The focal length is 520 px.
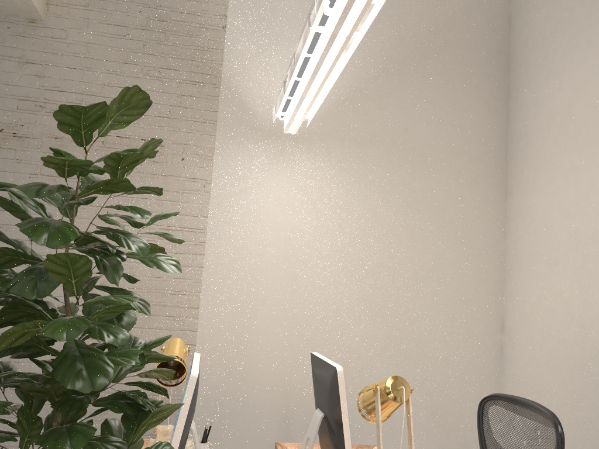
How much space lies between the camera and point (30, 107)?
305 cm

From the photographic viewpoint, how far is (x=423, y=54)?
11.6 feet

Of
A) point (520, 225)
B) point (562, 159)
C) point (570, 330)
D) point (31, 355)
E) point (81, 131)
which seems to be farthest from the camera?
point (520, 225)

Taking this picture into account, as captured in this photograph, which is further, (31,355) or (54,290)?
(54,290)

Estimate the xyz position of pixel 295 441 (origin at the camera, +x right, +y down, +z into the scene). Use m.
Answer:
(-0.03, 1.25, 3.11)

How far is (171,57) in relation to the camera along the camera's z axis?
10.6 ft

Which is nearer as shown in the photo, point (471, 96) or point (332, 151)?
point (332, 151)

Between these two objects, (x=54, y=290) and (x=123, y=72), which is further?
(x=123, y=72)

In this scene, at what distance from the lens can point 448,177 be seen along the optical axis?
3476 mm

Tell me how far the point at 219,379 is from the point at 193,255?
75 centimetres

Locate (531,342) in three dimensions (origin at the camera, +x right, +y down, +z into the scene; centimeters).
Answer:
(139, 66, 312)

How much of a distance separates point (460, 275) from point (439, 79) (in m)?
1.34

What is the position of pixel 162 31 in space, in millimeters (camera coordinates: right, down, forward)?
(-857, -1258, 3240)

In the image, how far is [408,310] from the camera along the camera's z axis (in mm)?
3325

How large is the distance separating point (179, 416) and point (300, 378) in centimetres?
172

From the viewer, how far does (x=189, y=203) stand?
3.15 meters

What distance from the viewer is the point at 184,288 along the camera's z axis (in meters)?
3.09

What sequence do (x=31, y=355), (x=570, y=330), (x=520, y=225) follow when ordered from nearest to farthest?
(x=31, y=355)
(x=570, y=330)
(x=520, y=225)

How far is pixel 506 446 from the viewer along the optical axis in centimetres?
229

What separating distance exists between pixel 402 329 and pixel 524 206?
111cm

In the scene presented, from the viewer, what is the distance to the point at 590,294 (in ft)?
8.78

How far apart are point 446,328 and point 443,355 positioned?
0.55ft

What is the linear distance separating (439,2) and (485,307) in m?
2.12
